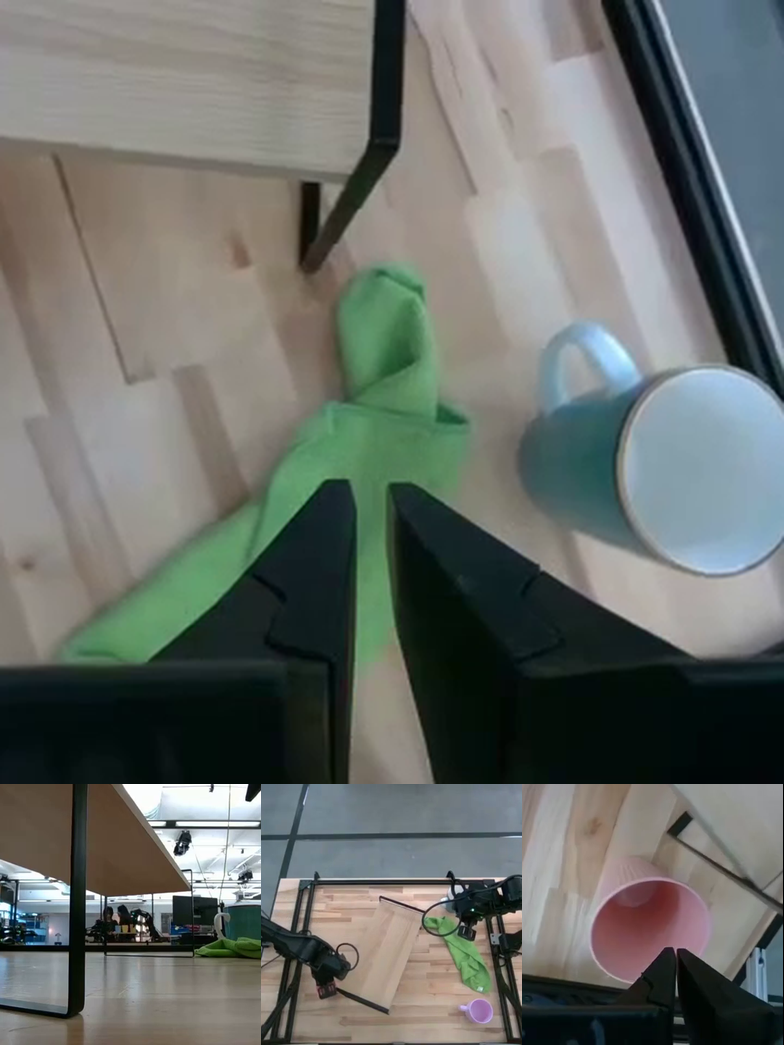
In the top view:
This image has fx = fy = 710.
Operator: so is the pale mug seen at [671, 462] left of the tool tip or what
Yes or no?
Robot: no
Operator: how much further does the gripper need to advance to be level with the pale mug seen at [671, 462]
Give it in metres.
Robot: 0.183
